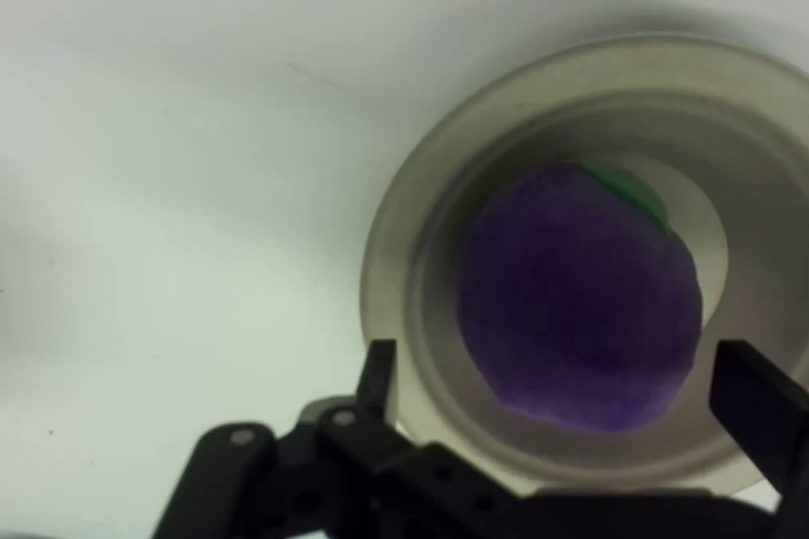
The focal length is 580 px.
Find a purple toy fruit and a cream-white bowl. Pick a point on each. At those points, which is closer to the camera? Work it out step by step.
Purple toy fruit: at (581, 299), depth: about 15.6 cm
Cream-white bowl: at (775, 215), depth: about 18.4 cm
Compare the depths: 15.6 < 18.4
Closer to the camera: purple toy fruit
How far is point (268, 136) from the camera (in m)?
0.20
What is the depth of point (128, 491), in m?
0.27
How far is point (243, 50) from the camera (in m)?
0.19
